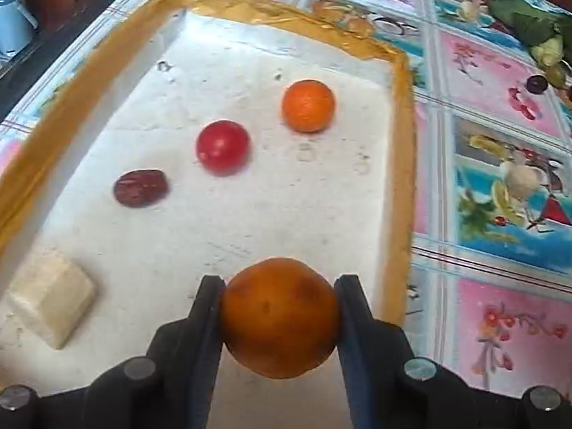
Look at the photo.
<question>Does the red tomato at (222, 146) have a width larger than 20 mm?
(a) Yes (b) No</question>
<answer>(a) Yes</answer>
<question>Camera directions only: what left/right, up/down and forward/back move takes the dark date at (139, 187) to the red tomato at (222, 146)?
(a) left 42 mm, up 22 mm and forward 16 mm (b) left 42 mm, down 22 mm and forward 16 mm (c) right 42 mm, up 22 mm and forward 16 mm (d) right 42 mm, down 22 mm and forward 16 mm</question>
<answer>(c) right 42 mm, up 22 mm and forward 16 mm</answer>
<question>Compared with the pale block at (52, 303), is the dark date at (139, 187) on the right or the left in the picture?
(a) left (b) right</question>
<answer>(b) right</answer>
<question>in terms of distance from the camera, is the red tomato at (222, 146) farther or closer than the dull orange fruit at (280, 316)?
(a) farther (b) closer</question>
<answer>(a) farther</answer>
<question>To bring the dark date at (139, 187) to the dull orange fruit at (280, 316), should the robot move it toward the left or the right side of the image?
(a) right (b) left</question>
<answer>(a) right</answer>
